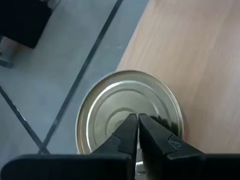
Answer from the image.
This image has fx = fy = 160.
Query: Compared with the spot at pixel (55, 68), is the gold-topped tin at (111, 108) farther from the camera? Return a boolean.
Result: false
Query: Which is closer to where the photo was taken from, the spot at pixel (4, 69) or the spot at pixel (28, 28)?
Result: the spot at pixel (28, 28)
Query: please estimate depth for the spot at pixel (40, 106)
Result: 1.84 m
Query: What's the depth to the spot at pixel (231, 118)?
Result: 0.12 m
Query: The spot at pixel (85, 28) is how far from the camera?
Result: 1.76 m
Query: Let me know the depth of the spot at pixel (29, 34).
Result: 2.04 m
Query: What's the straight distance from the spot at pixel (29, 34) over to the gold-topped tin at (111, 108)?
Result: 2.33 m
